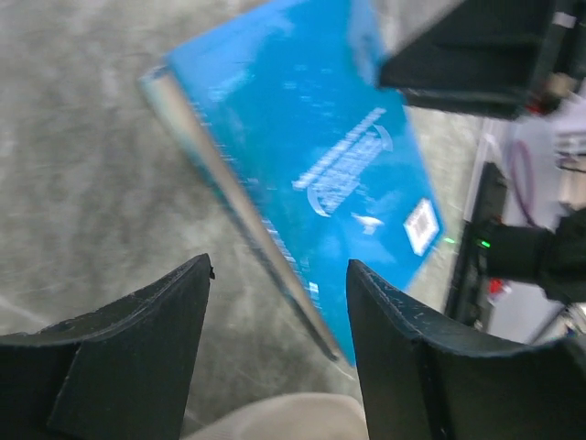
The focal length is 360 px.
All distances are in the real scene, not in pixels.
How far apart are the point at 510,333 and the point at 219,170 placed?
511 millimetres

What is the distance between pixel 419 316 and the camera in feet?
0.28

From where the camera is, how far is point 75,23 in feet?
0.48

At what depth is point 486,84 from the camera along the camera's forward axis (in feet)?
0.56

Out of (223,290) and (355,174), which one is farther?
(355,174)

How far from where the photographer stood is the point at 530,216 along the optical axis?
53.4cm

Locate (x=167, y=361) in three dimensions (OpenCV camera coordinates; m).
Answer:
(-0.035, 0.039, 0.099)

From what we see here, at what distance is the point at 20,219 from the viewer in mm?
138

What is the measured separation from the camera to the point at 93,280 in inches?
6.15

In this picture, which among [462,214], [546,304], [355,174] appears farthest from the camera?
[546,304]

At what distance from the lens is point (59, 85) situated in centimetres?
14.4

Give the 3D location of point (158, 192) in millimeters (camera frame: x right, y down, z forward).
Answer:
(-64, -14, 173)

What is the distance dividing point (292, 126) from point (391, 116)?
0.09 metres

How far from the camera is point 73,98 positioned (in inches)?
5.78

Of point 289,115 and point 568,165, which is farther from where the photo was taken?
point 568,165

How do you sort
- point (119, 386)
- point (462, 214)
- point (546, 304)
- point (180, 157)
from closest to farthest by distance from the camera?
point (119, 386)
point (180, 157)
point (462, 214)
point (546, 304)

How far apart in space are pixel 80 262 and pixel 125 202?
32 millimetres

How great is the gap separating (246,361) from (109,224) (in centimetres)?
11.3

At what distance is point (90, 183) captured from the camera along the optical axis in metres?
0.15

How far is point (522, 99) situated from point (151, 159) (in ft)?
0.57

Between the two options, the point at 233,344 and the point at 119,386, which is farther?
the point at 233,344

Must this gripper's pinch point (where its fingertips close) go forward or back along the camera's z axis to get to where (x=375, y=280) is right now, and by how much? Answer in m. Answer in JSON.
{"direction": "back", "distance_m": 0.034}

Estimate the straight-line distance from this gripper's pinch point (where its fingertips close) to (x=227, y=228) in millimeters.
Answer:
60

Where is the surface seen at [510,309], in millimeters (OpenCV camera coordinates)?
(309, 123, 501)

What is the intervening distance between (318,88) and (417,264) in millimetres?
159

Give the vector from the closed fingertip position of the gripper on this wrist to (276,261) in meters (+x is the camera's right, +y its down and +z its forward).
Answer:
(-0.004, 0.007, 0.072)

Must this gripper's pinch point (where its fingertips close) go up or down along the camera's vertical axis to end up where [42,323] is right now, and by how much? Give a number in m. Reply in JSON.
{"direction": "down", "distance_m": 0.023}
